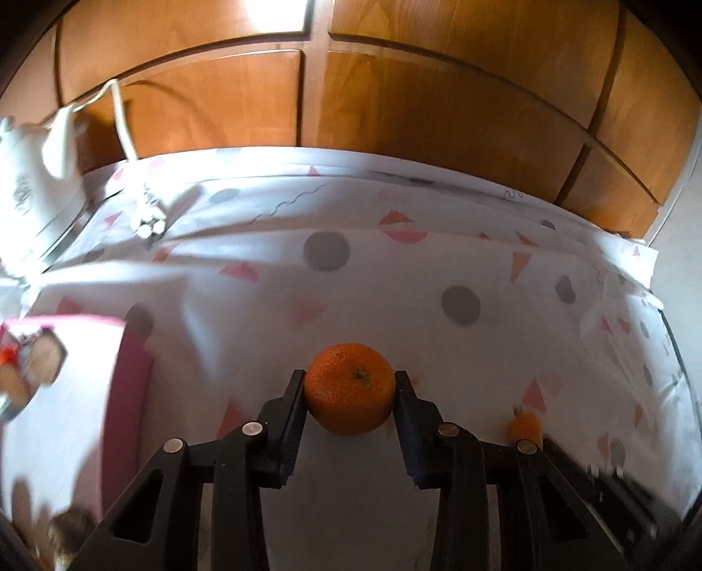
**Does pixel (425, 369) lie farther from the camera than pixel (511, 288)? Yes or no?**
No.

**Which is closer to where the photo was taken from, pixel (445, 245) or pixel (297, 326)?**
Pixel (297, 326).

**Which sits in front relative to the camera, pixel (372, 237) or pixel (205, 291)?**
Pixel (205, 291).

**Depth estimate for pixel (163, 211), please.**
17.8 cm.

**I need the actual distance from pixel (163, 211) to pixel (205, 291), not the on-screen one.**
10.7 cm.

